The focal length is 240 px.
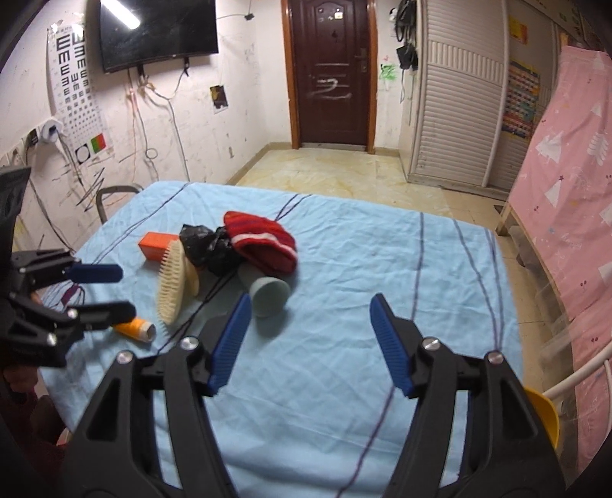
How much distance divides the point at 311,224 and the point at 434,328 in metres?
0.167

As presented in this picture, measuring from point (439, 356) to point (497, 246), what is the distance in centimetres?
24.1

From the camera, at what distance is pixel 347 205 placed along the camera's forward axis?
11.09 inches

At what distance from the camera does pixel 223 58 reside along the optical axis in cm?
134.1

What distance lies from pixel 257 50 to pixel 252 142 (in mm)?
1027

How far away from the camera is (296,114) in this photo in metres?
2.228

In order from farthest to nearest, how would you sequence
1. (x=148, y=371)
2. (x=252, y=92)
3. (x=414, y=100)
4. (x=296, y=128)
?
(x=296, y=128) → (x=252, y=92) → (x=414, y=100) → (x=148, y=371)

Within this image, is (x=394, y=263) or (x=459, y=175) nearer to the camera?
(x=394, y=263)

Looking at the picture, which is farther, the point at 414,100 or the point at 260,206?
the point at 414,100

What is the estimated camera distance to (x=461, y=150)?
4.982 feet

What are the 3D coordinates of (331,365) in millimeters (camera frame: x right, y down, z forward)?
(15, 86, 147)

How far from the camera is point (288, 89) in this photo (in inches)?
80.55

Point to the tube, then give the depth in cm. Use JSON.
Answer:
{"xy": [136, 329], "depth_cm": 14.9}

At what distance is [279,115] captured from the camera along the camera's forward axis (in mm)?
2266

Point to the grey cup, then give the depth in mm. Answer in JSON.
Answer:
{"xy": [267, 293], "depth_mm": 170}

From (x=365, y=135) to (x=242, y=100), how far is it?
1300 mm

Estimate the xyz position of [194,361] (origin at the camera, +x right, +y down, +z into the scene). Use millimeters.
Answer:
(-41, 43, 69)

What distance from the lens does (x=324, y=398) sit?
5.07 inches

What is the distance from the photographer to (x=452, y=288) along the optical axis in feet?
0.605
